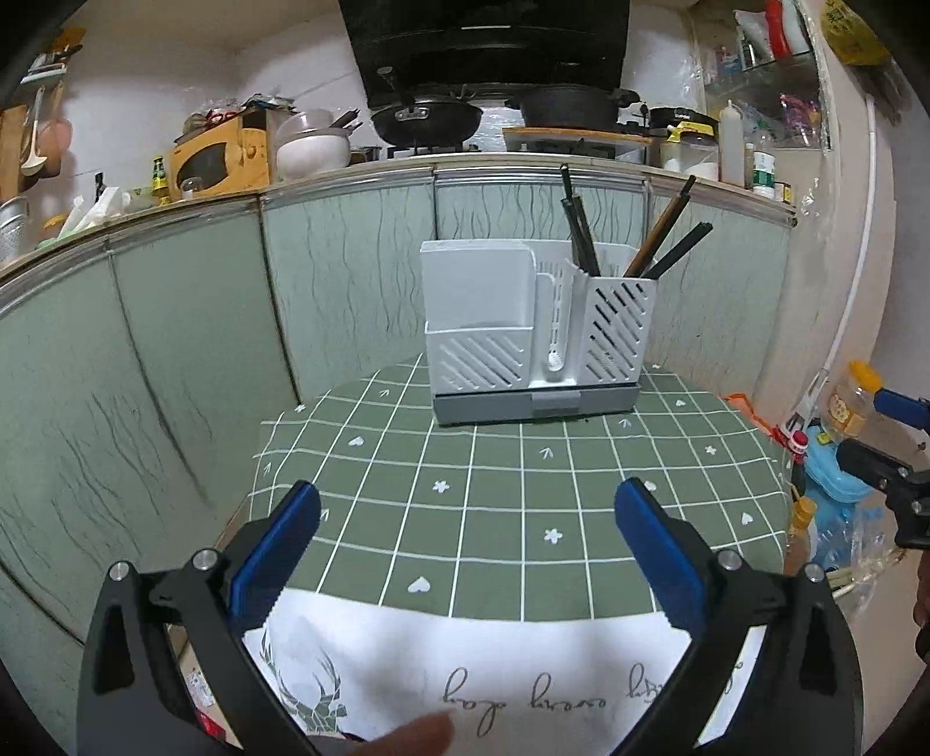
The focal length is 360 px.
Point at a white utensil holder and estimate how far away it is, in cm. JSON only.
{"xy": [515, 318], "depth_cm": 34.4}
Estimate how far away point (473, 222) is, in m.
0.691
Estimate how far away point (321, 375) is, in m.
0.932
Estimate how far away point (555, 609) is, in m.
0.205
